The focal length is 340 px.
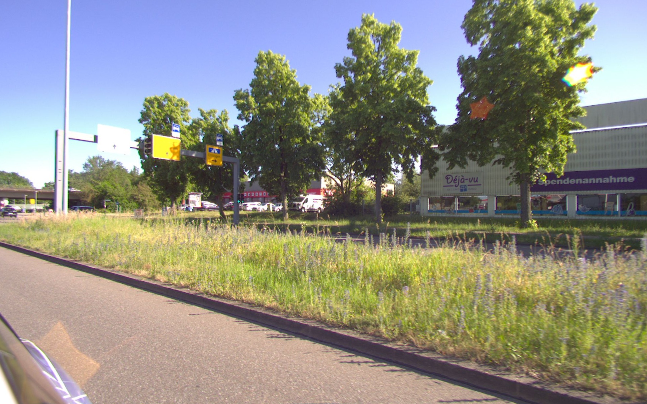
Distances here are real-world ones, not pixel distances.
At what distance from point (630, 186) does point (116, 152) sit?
35879 millimetres

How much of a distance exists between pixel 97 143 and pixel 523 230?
2655 centimetres

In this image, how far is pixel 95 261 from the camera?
8.06 metres

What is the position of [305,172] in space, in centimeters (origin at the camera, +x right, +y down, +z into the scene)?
(-114, -240, 2972)

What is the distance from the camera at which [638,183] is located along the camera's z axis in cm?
2394

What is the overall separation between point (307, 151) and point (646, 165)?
24.8 meters

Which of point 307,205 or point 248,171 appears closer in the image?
point 248,171

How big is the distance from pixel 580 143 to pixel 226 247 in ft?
96.0

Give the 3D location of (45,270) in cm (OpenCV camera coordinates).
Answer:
(-625, 155, 771)

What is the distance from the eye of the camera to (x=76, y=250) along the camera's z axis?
30.5 feet

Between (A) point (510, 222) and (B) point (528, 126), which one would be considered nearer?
(B) point (528, 126)

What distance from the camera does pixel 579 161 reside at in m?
26.0

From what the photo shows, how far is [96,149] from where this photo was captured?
21.0 meters

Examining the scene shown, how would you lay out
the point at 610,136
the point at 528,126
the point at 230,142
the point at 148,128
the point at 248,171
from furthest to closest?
the point at 148,128 > the point at 248,171 > the point at 230,142 > the point at 610,136 > the point at 528,126

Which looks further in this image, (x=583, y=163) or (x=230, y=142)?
(x=230, y=142)

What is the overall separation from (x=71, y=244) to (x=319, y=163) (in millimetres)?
21317

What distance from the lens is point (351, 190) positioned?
37407 millimetres

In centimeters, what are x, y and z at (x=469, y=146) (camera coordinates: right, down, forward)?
(961, -336, 2134)

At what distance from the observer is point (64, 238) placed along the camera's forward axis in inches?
459

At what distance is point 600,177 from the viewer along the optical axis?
82.7ft

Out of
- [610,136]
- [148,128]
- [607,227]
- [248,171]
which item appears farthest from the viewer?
[148,128]

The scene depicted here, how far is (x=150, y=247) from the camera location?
28.6 ft

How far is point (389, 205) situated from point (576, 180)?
14868 mm
